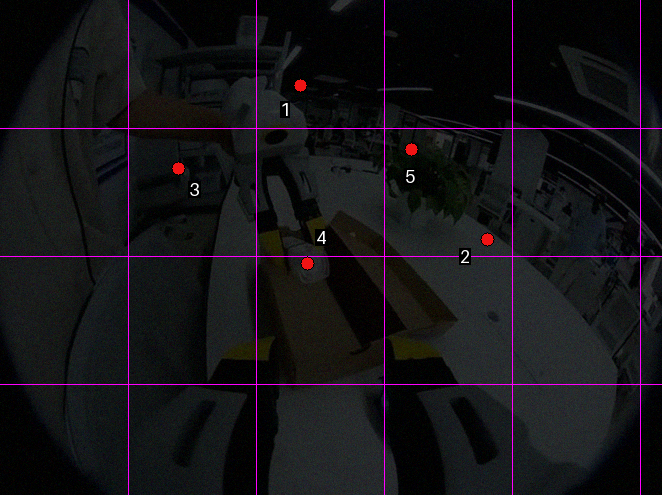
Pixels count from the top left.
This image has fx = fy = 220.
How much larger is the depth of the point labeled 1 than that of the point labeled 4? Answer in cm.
490.3
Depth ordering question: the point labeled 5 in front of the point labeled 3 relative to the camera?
Yes.
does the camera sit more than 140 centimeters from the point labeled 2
No.
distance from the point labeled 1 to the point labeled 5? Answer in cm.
639.6
